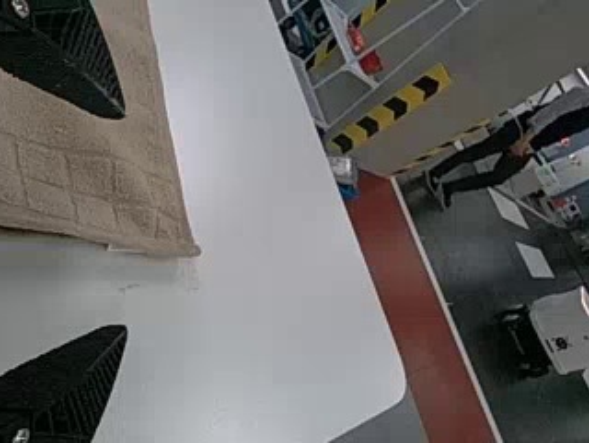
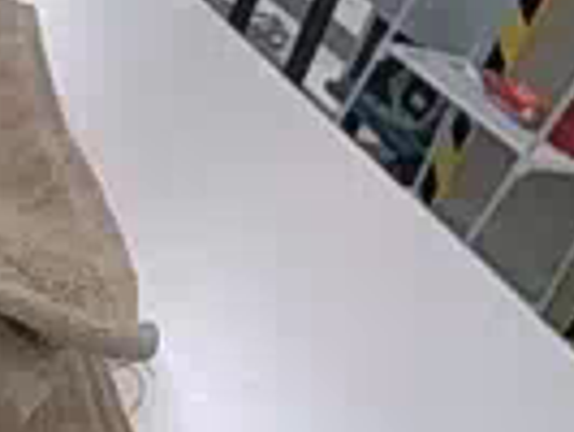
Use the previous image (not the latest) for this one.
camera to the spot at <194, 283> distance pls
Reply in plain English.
Somewhere near 0.30 m.
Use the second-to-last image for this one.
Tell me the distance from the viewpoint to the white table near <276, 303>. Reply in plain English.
0.36 m from the camera.
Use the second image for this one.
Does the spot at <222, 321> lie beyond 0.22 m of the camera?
Yes
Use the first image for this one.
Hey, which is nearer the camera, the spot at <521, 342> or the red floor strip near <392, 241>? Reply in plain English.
The red floor strip near <392, 241>, it seems.
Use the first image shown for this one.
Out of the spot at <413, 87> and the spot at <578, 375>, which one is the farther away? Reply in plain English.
The spot at <578, 375> is more distant.
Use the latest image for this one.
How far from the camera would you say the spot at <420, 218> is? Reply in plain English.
About 0.56 m from the camera.
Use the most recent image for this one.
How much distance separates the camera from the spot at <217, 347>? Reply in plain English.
Approximately 0.37 m.
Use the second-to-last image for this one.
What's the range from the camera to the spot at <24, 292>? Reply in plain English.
Its depth is about 0.21 m.
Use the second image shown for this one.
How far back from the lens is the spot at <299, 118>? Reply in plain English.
The camera is 0.63 m from the spot at <299, 118>.
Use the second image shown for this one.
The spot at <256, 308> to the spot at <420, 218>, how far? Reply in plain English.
Just about 0.18 m.
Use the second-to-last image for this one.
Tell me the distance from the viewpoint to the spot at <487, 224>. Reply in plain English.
Roughly 5.07 m from the viewpoint.
